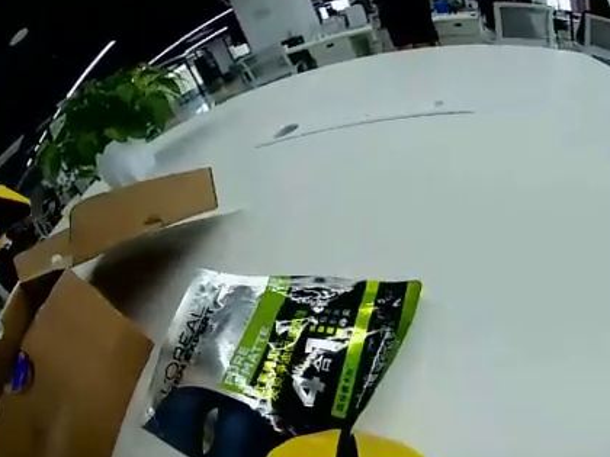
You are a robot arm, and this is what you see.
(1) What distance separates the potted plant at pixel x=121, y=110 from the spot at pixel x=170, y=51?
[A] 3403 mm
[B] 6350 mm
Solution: B
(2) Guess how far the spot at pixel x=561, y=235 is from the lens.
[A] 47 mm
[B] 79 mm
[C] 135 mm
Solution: C
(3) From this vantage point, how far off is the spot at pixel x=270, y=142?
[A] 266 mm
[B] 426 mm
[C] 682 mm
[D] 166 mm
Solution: B
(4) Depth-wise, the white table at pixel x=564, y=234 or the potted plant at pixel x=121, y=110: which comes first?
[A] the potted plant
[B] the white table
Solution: B
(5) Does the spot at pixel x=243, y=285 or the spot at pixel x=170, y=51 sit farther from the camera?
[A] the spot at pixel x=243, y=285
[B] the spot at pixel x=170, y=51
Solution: B
